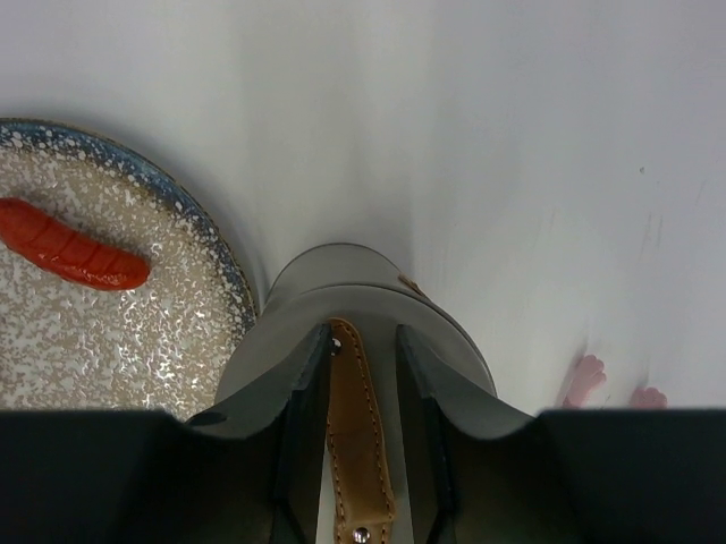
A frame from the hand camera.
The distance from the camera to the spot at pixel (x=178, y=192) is 27.4 cm.
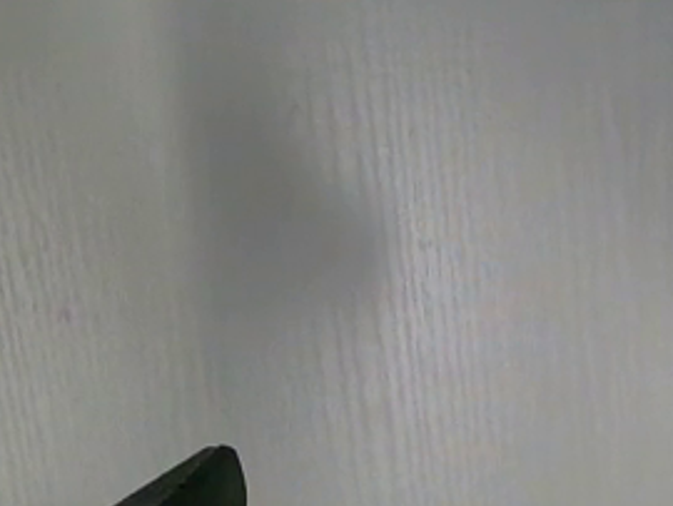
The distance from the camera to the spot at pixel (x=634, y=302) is 26.5 cm.
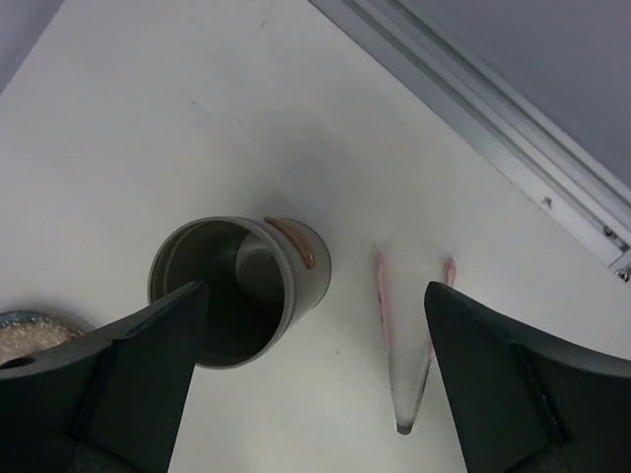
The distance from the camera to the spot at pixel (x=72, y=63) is 45.3 cm.
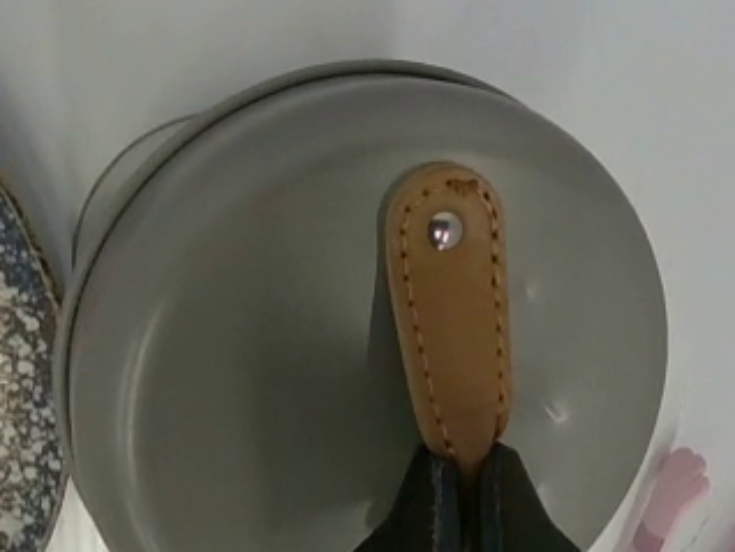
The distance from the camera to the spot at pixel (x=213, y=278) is 13.9 cm.
